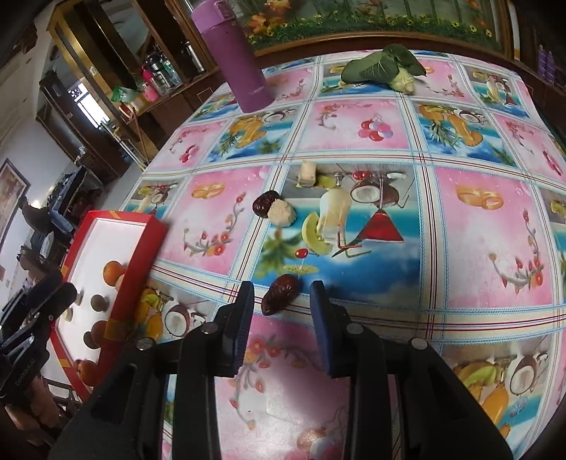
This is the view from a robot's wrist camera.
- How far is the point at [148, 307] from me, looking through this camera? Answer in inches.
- 7.4 inches
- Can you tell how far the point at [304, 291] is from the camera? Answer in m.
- 0.148 metres
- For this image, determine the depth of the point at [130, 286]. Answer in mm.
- 189 millimetres
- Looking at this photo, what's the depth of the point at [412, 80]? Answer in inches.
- 8.3 inches
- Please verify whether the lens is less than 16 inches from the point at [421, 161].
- yes
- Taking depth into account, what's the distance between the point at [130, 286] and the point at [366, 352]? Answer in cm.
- 22.9 centimetres
